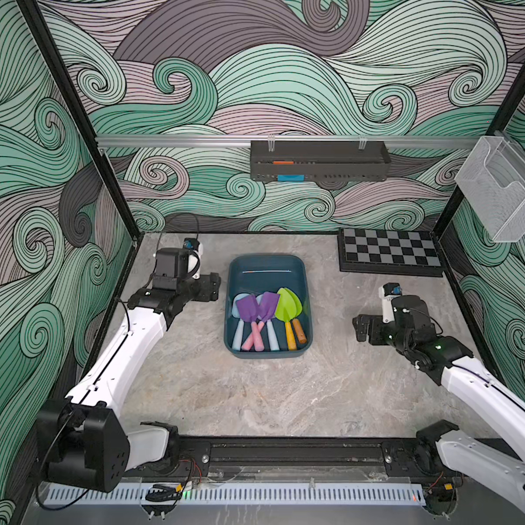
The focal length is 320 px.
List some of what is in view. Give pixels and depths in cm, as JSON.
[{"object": "green shovel wooden handle", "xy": [296, 299], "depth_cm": 102.2}, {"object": "black folding chessboard", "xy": [405, 251], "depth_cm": 112.5}]
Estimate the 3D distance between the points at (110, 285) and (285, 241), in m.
0.644
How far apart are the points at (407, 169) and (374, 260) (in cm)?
32.6
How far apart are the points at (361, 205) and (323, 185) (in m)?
0.177
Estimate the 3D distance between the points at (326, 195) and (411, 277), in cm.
41.4
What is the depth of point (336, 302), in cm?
103.9
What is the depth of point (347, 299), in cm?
104.0
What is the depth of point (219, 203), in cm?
119.2
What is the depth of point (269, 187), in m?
1.129
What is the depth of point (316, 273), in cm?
110.8
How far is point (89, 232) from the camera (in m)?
0.983
